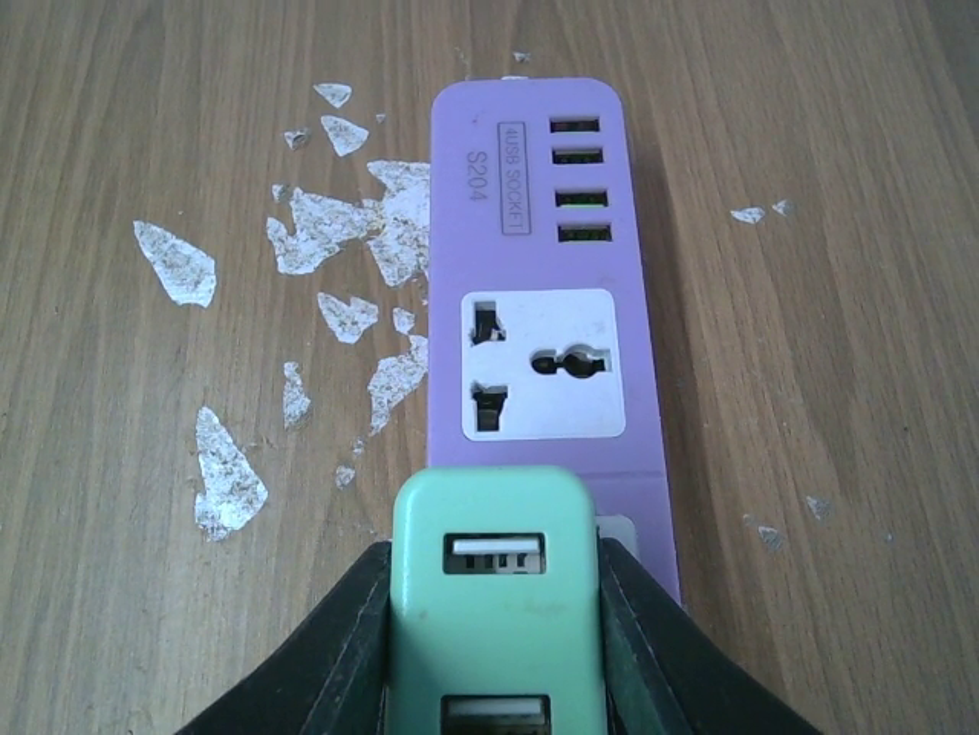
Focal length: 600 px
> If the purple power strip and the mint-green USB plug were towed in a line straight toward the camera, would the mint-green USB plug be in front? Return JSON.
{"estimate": "yes"}
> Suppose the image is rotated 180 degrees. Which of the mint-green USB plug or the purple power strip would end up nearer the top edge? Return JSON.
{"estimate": "the mint-green USB plug"}
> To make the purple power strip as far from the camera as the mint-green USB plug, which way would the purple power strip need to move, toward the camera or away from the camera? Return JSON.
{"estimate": "toward the camera"}
